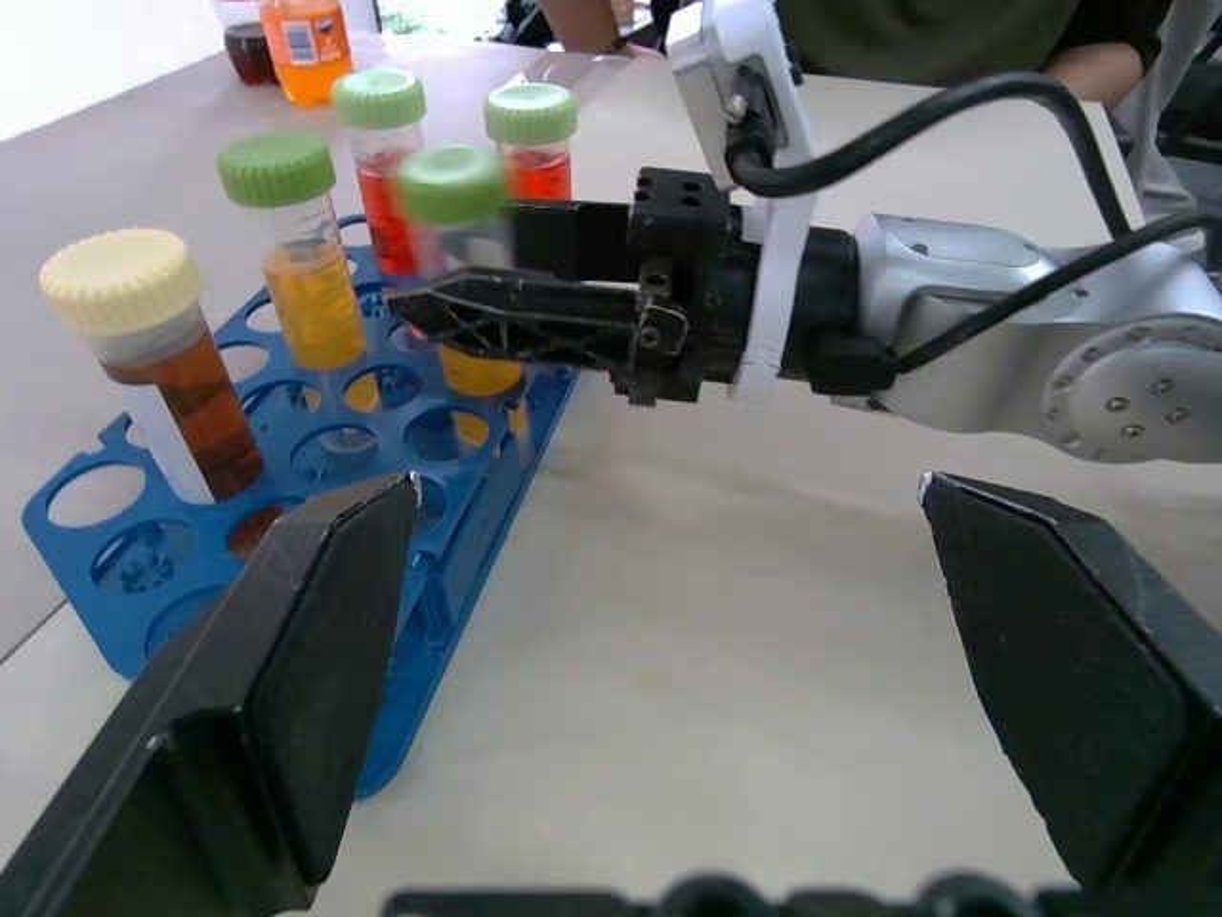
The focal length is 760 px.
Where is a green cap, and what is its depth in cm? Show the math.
Pixel: (270, 170)
Edge pixels: (222, 180), (330, 158)
Size in pixels = √((330 − 222)² + (180 − 158)²) = 110 px
Actual size ≈ 3.2 cm
Depth = focal length × actual size / size in pixels = 760 × 3.2 / 110 = 22.1 cm
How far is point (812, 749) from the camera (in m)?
0.219
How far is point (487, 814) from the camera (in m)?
0.208
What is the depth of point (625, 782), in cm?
21.4
